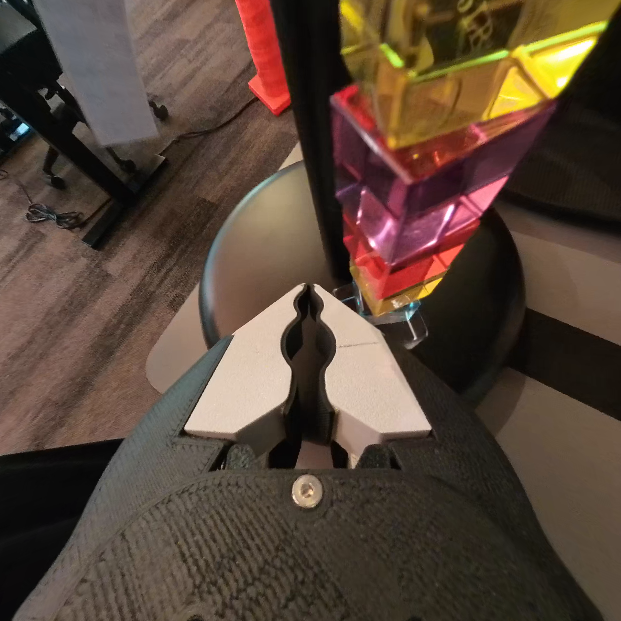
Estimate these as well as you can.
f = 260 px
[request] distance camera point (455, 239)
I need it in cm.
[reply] About 7.8 centimeters.
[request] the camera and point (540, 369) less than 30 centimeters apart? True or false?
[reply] true
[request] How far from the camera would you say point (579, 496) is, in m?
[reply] It's about 0.154 meters away.
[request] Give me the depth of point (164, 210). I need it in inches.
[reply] About 47.9 inches.
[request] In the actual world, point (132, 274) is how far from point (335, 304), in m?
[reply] Somewhere around 1.280 meters.
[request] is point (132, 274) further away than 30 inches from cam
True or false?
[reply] true
